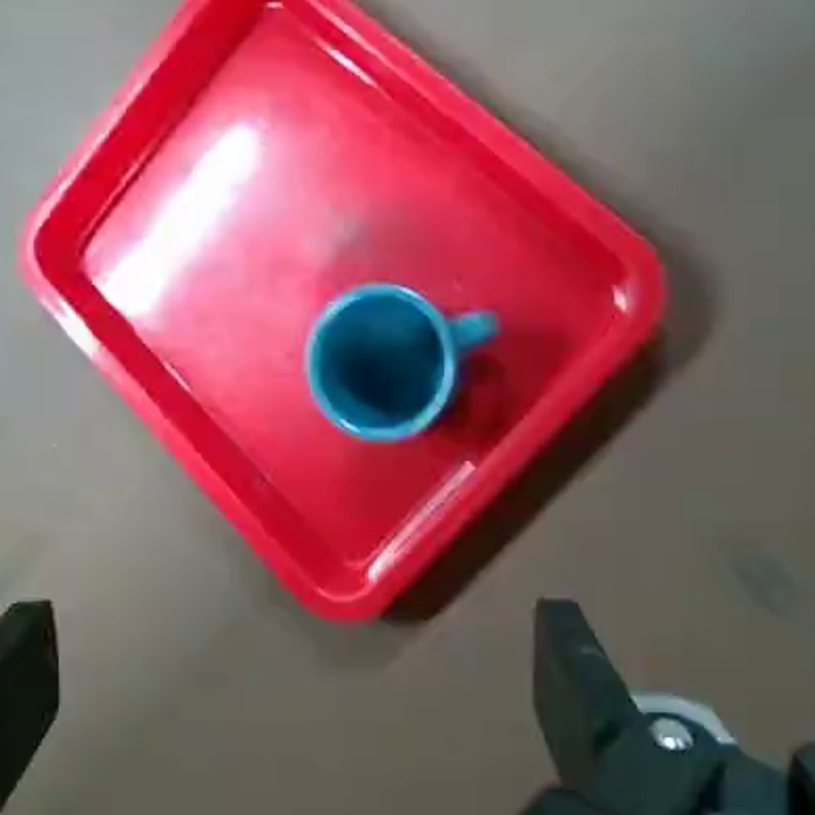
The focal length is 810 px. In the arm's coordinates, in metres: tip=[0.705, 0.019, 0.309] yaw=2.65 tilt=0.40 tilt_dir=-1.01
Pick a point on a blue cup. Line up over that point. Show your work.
Blue cup: pixel (382, 350)
Going straight down, the gripper lands at: (515, 467)
Error right in the image ≈ -0.076 m
Error up in the image ≈ 0.061 m
Image right, in the arm's axes = (cos(yaw), sin(yaw)) = (cos(2.65), sin(2.65)) = (-0.882, 0.472)
Image up, in the arm's axes = (-sin(yaw), cos(yaw)) = (-0.472, -0.882)
Move = error right × image right + error up × image up = -0.076 × (-0.882, 0.472) + 0.061 × (-0.472, -0.882) = (0.038, -0.090) m
New position = tip + move = (0.705, 0.019) + (0.038, -0.090) = (0.743, -0.071) m
Length of the move = √(0.038² + (-0.090)²) = 0.098 m
Lined up to begin with (within 0.02 m)? 0.098 ≥ 0.02, so no
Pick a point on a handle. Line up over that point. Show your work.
Handle: pixel (476, 327)
Going straight down, the gripper lands at: (515, 467)
Error right in the image ≈ -0.014 m
Error up in the image ≈ 0.069 m
Image right, in the arm's axes = (cos(yaw), sin(yaw)) = (cos(2.65), sin(2.65)) = (-0.882, 0.472)
Image up, in the arm's axes = (-sin(yaw), cos(yaw)) = (-0.472, -0.882)
Move = error right × image right + error up × image up = -0.014 × (-0.882, 0.472) + 0.069 × (-0.472, -0.882) = (-0.020, -0.067) m
New position = tip + move = (0.705, 0.019) + (-0.020, -0.067) = (0.685, -0.048) m
Length of the move = √((-0.020)² + (-0.067)²) = 0.070 m
Lined up to begin with (within 0.02 m)? 0.070 ≥ 0.02, so no
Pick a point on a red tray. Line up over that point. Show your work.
Red tray: pixel (281, 160)
Going straight down, the gripper lands at: (515, 467)
Error right in the image ≈ -0.142 m
Error up in the image ≈ 0.179 m
Image right, in the arm's axes = (cos(yaw), sin(yaw)) = (cos(2.65), sin(2.65)) = (-0.882, 0.472)
Image up, in the arm's axes = (-sin(yaw), cos(yaw)) = (-0.472, -0.882)
Move = error right × image right + error up × image up = -0.142 × (-0.882, 0.472) + 0.179 × (-0.472, -0.882) = (0.041, -0.225) m
New position = tip + move = (0.705, 0.019) + (0.041, -0.225) = (0.746, -0.206) m
Length of the move = √(0.041² + (-0.225)²) = 0.229 m
Lined up to begin with (within 0.02 m)? 0.229 ≥ 0.02, so no
